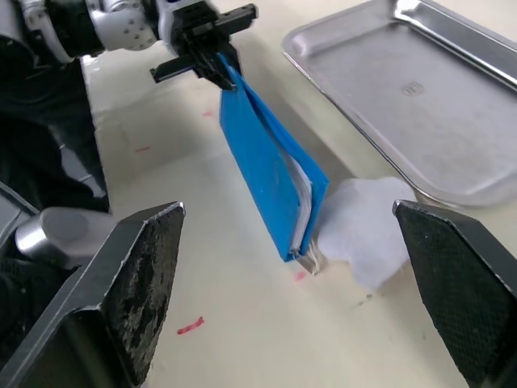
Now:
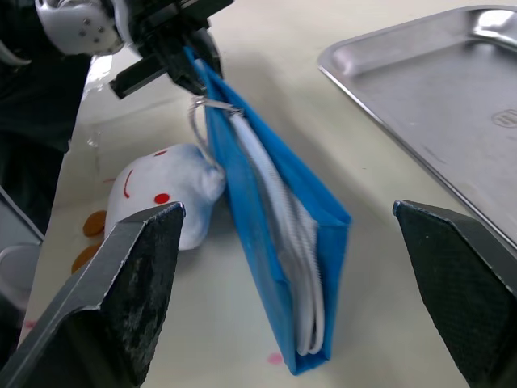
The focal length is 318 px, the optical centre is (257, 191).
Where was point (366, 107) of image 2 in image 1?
[319, 83]
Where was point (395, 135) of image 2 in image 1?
[339, 104]
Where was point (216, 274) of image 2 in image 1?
[235, 203]
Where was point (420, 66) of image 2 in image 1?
[357, 46]
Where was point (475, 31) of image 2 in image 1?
[395, 15]
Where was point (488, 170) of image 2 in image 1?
[394, 125]
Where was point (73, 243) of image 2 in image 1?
[131, 196]
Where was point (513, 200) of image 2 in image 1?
[405, 143]
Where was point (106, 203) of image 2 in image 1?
[143, 167]
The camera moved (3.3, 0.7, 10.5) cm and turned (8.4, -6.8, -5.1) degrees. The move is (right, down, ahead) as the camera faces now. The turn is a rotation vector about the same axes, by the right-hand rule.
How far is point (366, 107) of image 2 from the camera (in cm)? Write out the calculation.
Same point in image 1: (319, 83)
Lens distortion: small
With the camera's turn undone = (319, 83) rotated by (-8.4, 6.8, 5.1) degrees = (364, 138)
Disparity in y = 138 - 107 = 31 px
Pixels from centre = 138 - 191 = -53 px
Depth = (focal length * move down - pixels from centre * move ahead) / disparity = (318 * 0.7 - (-53) * 10.5) / 31 = (222.6 - (-556.5)) / 31 = 779.1 / 31 = 25.1 cm
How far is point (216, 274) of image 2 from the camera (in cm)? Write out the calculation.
Same point in image 1: (235, 203)
Lens distortion: small
With the camera's turn undone = (235, 203) rotated by (-8.4, 6.8, 5.1) degrees = (270, 250)
Disparity in x = 270 - 216 = 54 px
Pixels from centre = 270 - 257 = 13 px
Depth = (focal length * move right - pixels from centre * move ahead) / disparity = (318 * 3.3 - 13 * 10.5) / 54 = (1049.4 - 136.5) / 54 = 912.9 / 54 = 16.9 cm
